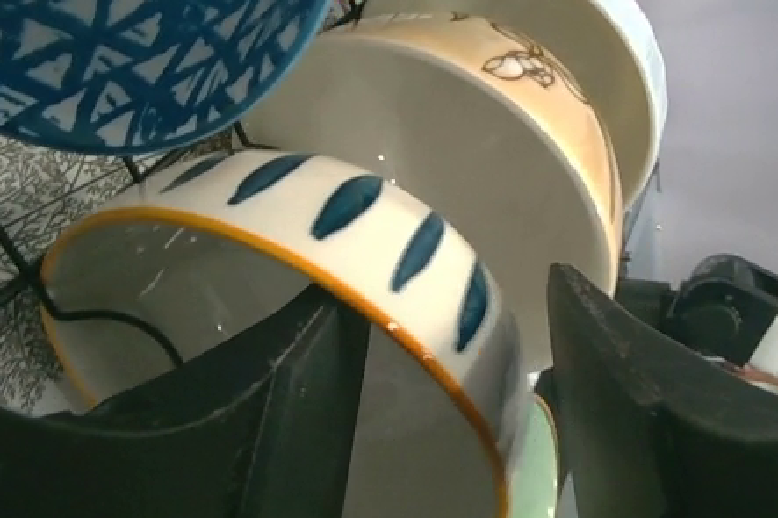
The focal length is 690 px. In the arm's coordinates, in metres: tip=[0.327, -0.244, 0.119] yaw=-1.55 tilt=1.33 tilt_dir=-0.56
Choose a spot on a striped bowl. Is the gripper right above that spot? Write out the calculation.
Striped bowl: pixel (387, 225)
Spot straight below the gripper: (247, 269)
Offset right in the image ≈ -0.025 m (as if seen from straight overhead; perspective puts the point's pixel right of the landing spot)
Offset up in the image ≈ 0.011 m
Image right, in the arm's axes = (cos(yaw), sin(yaw)) = (cos(-1.55), sin(-1.55)) = (0.021, -1.000)
Image up, in the arm's axes = (-sin(yaw), cos(yaw)) = (1.000, 0.021)
Move = offset right × image right + offset up × image up = -0.025 × (0.021, -1.000) + 0.011 × (1.000, 0.021) = (0.010, 0.025) m
Goal = tip + move = (0.327, -0.244) + (0.010, 0.025) = (0.337, -0.219) m
Length of the move = √(0.010² + 0.025²) = 0.027 m
Lined up (within 0.02 m)? 0.027 ≥ 0.02, so no
